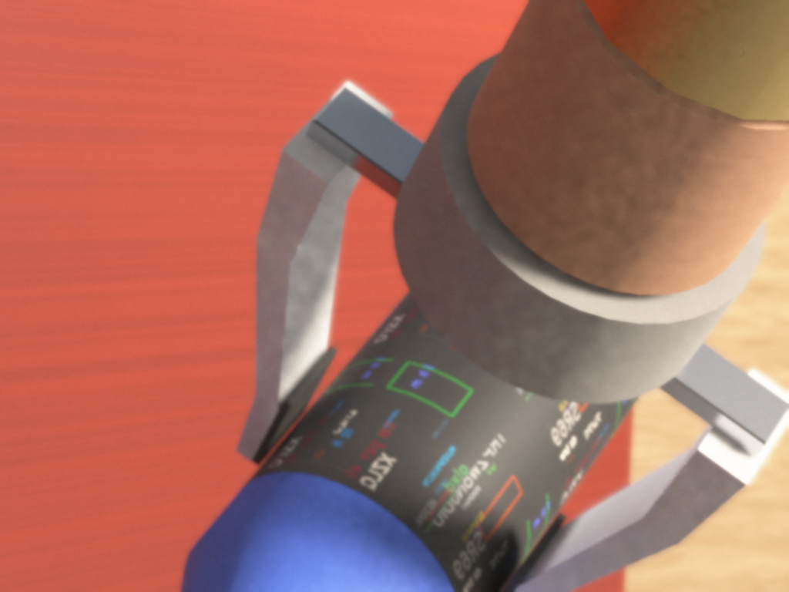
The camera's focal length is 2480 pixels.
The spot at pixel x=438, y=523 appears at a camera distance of 59.2 cm.
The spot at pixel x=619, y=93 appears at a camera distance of 45.6 cm.
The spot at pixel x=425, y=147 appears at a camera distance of 51.7 cm.
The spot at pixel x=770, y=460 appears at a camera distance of 320.9 cm.
